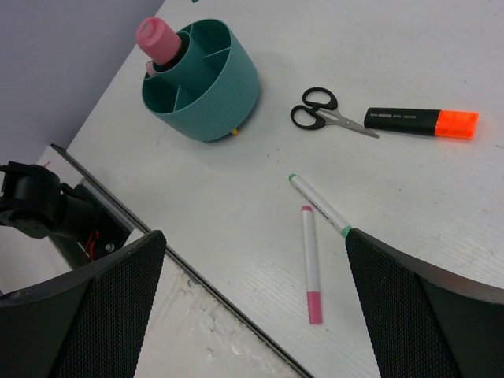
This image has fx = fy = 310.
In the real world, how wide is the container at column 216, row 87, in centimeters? 11.0 centimeters.
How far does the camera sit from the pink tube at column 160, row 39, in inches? 13.6 inches.
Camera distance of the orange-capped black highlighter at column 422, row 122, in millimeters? 309 millimeters.
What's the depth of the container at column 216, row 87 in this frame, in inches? 14.2 inches.
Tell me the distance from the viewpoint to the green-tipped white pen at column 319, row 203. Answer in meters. 0.340 meters.
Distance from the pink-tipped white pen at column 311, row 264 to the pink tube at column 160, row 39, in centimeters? 29.8 centimeters.
